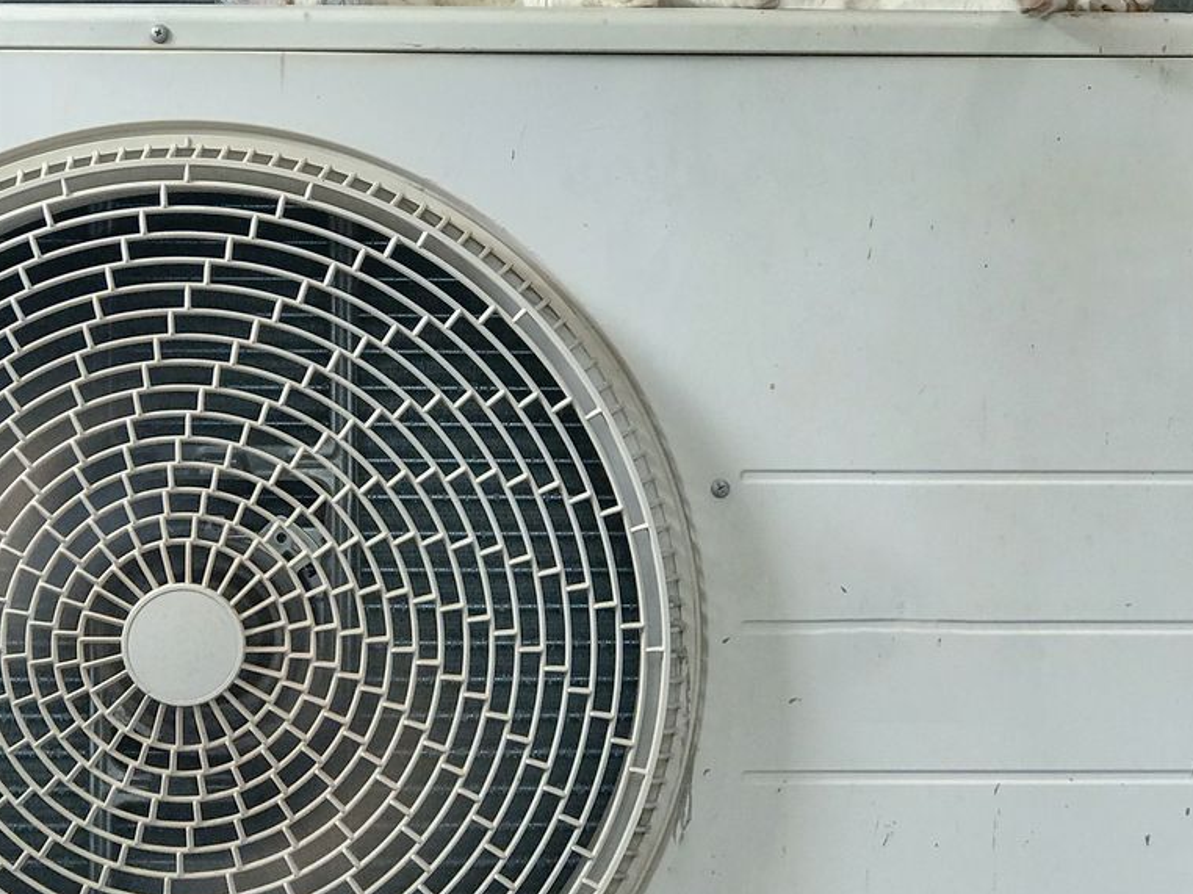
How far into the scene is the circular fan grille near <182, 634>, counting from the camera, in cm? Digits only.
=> 112.1
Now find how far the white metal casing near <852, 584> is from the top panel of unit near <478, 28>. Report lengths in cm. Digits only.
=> 33.8
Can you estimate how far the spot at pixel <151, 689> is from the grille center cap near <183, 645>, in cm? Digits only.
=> 2.7
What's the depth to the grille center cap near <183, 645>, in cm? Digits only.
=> 112.1
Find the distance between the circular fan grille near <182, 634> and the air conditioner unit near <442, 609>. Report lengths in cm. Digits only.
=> 12.7
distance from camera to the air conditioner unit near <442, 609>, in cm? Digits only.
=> 113.9
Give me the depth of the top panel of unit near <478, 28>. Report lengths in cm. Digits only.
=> 117.6
